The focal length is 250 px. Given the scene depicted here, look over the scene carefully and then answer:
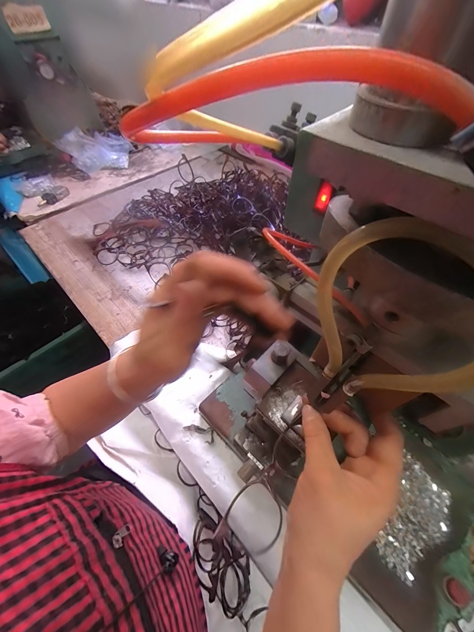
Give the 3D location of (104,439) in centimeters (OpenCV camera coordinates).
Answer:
(-22.5, 21.1, 42.9)

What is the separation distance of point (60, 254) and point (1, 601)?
0.699 m

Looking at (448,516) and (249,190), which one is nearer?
(448,516)

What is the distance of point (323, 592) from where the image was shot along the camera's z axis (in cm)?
17.3

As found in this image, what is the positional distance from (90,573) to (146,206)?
0.748 metres

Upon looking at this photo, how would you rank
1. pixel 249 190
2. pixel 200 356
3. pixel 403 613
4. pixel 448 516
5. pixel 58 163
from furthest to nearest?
1. pixel 58 163
2. pixel 249 190
3. pixel 200 356
4. pixel 448 516
5. pixel 403 613

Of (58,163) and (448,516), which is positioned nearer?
(448,516)

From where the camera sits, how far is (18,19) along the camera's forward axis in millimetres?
513

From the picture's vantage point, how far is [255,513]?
0.370 m

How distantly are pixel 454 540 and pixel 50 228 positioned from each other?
102.6 centimetres

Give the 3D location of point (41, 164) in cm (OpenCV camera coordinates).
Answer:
(-61.9, -47.9, 79.6)

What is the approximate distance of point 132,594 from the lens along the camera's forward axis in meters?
0.208

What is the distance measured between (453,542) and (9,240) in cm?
134.1

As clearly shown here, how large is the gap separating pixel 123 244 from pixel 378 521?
2.305 ft

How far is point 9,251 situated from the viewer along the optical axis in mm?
916

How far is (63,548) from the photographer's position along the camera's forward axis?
0.203 m

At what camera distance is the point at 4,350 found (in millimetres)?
937

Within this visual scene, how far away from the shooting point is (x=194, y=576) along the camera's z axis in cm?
31.6

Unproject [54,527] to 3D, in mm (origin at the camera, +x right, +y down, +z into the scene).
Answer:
(-154, 178, 212)

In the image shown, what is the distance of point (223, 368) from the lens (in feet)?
1.592

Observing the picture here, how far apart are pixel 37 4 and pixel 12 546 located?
0.827 metres

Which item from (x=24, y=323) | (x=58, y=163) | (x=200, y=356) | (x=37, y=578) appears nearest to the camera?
(x=37, y=578)

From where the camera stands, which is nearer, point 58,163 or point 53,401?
point 53,401
